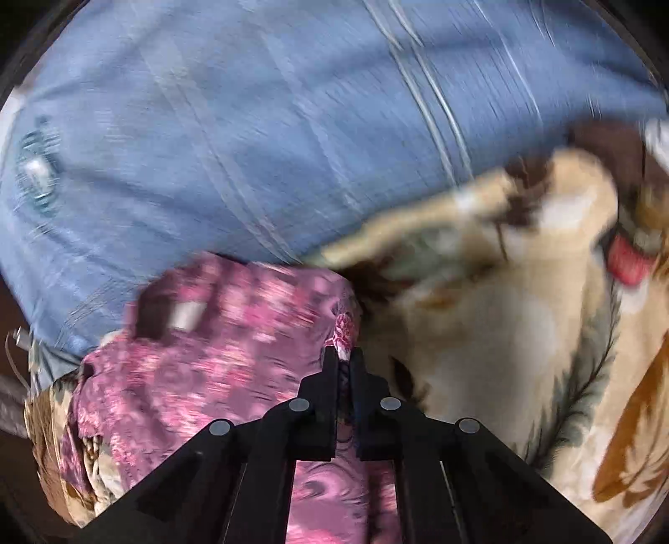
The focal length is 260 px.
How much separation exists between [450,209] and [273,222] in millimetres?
122

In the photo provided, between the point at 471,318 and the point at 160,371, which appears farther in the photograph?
the point at 160,371

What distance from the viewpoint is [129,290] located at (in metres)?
0.215

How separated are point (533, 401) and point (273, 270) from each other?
20.3 cm

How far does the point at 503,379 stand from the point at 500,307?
0.044 meters

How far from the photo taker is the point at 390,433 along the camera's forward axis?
67 millimetres

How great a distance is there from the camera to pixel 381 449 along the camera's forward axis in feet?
0.209

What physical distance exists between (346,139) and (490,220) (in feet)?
0.342

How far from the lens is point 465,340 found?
0.463ft

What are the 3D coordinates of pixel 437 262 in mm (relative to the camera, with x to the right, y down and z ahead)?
(64, -15, 157)

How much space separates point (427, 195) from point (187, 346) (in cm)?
23.2

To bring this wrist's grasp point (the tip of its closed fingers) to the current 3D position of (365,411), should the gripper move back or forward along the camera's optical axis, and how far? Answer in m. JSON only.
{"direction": "back", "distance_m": 0.052}

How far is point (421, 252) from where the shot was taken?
0.525 feet

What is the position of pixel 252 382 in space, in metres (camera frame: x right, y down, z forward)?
(-0.063, 0.072, 0.174)

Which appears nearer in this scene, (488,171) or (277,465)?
(277,465)

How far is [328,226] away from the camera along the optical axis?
0.174 metres

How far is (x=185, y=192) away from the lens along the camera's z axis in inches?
6.12

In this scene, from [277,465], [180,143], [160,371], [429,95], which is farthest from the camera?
[160,371]

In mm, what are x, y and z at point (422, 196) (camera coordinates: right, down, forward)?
(55, -58, 155)

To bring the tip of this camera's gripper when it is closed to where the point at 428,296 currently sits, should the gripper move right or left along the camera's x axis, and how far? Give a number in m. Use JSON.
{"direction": "right", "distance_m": 0.058}

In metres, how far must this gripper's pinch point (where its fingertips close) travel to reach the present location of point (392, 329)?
0.051

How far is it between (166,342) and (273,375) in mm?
131

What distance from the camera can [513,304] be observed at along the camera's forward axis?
0.433 feet

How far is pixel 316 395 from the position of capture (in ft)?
0.283

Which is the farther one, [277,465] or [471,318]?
[471,318]

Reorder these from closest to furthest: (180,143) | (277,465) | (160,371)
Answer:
(277,465), (180,143), (160,371)

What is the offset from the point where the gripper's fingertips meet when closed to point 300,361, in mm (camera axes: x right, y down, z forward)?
(-26, 15, 39)
